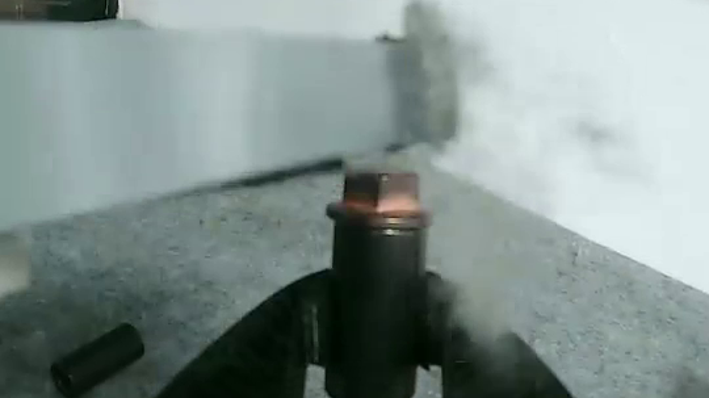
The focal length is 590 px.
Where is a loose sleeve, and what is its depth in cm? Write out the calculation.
Position in the image: (97, 357)
Edge pixels: (86, 342), (108, 377)
Size in pixels = sqrt((108 - 86)^2 + (377 - 342)^2) = 41 px
Physical size: about 1.7 cm
Distance = focal length * physical size / size in pixels = 590 * 1.7 / 41 = 24.5 cm
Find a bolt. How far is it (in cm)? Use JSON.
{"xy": [382, 193], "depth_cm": 10.5}
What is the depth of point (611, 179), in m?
0.45
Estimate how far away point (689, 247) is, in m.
0.43
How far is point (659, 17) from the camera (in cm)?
40.8
